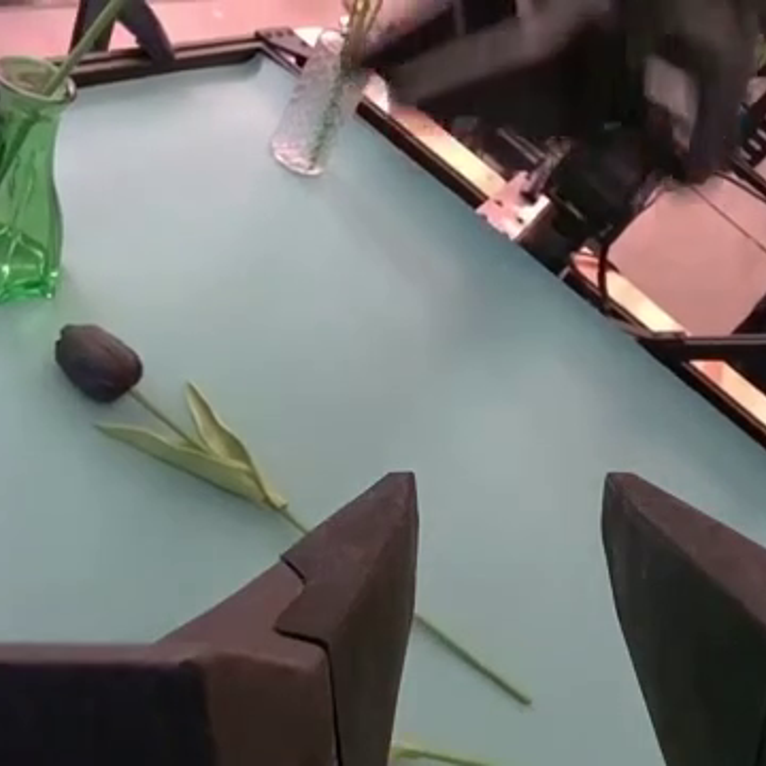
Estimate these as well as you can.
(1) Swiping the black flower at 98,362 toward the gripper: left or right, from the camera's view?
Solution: right
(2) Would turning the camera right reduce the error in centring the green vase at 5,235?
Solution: no
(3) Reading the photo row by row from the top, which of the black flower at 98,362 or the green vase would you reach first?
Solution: the green vase
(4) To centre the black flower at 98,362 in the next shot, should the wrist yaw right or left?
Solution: left
